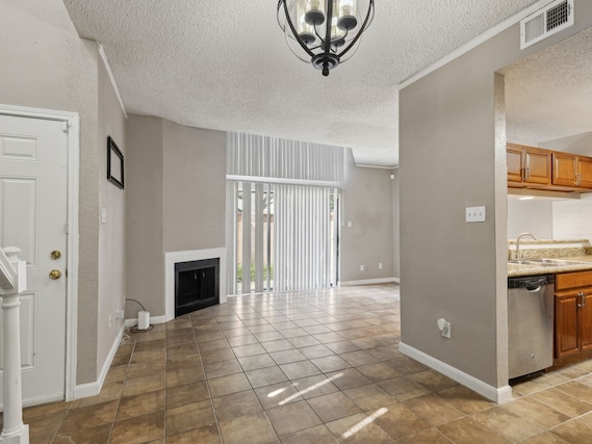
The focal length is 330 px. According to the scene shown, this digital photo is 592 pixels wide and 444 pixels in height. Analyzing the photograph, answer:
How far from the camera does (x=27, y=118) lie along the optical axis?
93.8 inches

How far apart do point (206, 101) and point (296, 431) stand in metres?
3.32

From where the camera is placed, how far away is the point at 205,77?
317 cm

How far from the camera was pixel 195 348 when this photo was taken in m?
3.38

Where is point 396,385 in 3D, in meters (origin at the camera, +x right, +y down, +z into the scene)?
(0.80, 1.30, 2.57)

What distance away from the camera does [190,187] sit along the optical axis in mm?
4699

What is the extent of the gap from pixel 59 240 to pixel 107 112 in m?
1.21

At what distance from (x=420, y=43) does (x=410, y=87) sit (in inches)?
24.2

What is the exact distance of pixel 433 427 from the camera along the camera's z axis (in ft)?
6.63

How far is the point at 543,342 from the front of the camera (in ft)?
8.64

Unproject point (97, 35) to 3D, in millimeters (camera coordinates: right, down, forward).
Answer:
(-1493, -1402, 2514)

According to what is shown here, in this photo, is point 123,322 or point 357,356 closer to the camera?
point 357,356

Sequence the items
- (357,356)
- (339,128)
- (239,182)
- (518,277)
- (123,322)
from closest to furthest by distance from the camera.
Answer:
1. (518,277)
2. (357,356)
3. (123,322)
4. (339,128)
5. (239,182)

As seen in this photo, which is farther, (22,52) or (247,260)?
(247,260)

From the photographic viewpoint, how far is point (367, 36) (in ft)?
8.02

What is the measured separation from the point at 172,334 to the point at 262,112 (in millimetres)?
2850

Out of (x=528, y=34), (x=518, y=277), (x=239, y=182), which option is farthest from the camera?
(x=239, y=182)

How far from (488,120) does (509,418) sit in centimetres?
205

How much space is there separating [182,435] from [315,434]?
2.64 feet

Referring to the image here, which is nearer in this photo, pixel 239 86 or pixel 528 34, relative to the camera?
pixel 528 34

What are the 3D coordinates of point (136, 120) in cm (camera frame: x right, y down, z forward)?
(-201, -129, 420)

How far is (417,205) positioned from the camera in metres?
3.02

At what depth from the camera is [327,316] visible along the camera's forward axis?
4.56m
